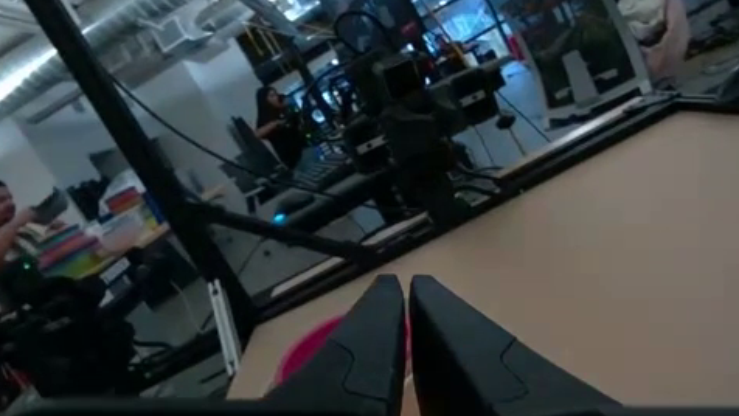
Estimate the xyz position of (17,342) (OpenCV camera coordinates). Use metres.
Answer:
(-0.490, 0.187, 0.681)

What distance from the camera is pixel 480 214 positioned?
29.97 inches

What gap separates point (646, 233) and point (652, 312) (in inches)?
4.97

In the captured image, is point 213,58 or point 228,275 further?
point 213,58

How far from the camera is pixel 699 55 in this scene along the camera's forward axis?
3331 mm

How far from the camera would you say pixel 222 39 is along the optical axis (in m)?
4.764

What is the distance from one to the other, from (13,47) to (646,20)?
4698 mm

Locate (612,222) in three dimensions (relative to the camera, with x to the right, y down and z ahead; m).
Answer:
(0.255, 0.016, 0.535)

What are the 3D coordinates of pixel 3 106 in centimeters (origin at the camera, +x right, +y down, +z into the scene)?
(-317.5, -88.2, 424.1)

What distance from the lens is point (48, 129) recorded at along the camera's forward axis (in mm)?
4651

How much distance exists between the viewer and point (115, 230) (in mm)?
2155

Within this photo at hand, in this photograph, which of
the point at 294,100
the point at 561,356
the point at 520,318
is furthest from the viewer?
the point at 294,100

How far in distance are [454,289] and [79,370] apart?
1.905 ft

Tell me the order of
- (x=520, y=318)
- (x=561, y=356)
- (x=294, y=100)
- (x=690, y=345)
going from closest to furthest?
(x=690, y=345)
(x=561, y=356)
(x=520, y=318)
(x=294, y=100)

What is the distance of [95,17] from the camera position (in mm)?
4295

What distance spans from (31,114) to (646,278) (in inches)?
213.98

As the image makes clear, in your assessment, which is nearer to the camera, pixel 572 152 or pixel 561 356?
pixel 561 356

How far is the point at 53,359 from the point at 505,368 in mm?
831

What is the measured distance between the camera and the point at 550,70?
8.021 ft

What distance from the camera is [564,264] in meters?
0.507

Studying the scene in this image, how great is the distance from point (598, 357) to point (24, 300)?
75.7 cm

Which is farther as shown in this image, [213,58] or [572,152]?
[213,58]

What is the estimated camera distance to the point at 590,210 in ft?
1.922
